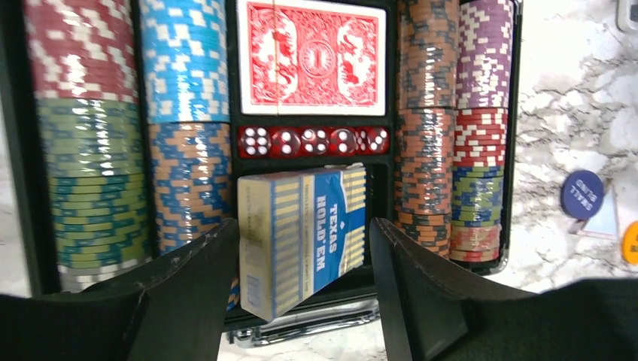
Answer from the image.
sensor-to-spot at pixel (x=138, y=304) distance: 6.4 cm.
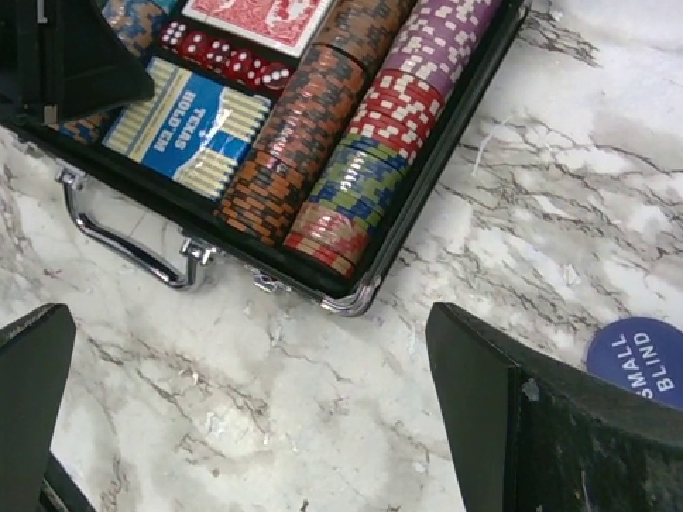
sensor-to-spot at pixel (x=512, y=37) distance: 33.7 cm.
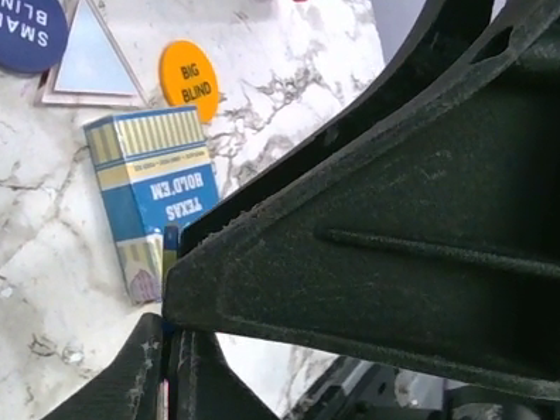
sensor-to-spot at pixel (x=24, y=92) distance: 25.9 cm.
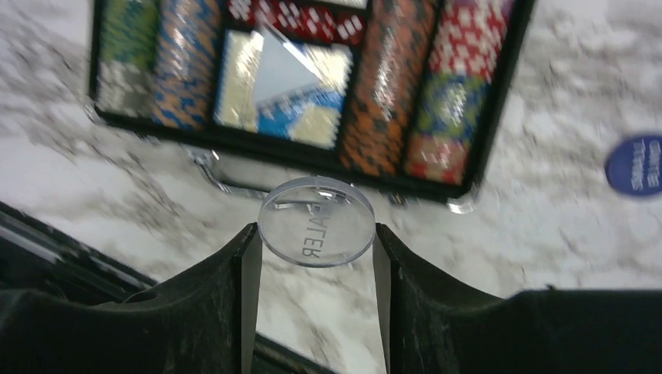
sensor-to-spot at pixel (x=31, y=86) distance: 29.9 cm.
